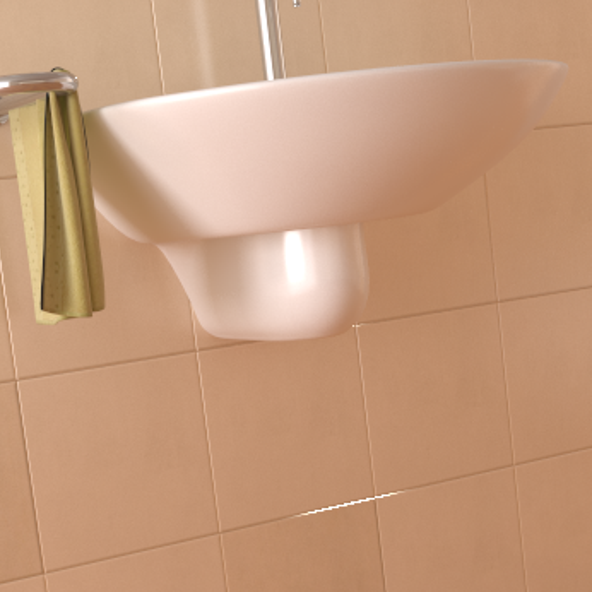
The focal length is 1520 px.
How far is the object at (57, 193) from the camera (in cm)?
187.4
